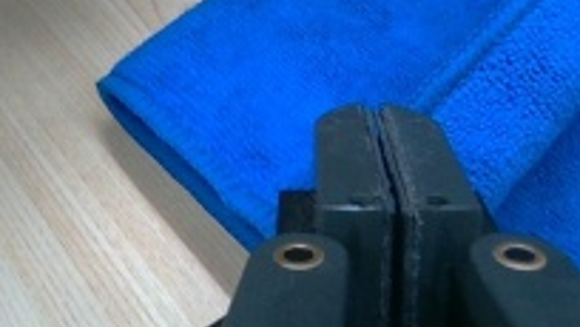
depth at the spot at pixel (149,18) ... 21 centimeters
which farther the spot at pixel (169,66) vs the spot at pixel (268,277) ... the spot at pixel (169,66)
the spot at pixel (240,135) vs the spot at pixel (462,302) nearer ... the spot at pixel (462,302)
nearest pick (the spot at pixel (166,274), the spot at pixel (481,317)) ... the spot at pixel (481,317)
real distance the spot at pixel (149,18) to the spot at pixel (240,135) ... 7 centimeters
